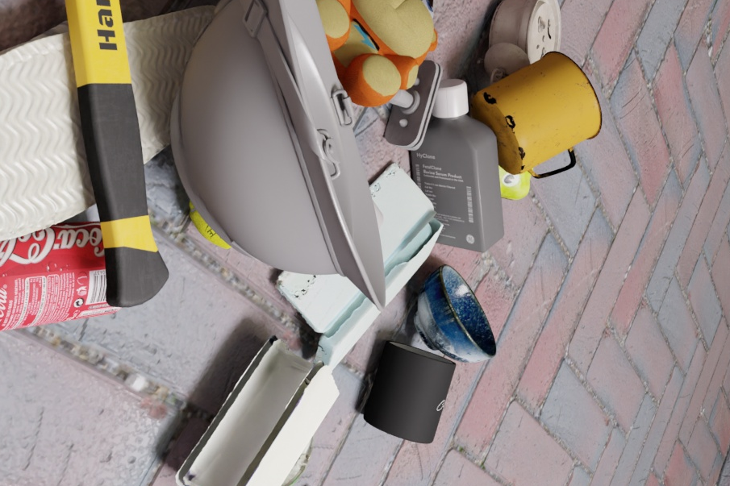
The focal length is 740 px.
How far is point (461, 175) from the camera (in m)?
0.747
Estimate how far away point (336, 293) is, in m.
0.695
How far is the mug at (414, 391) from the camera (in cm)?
81.0
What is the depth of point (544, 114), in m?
0.722
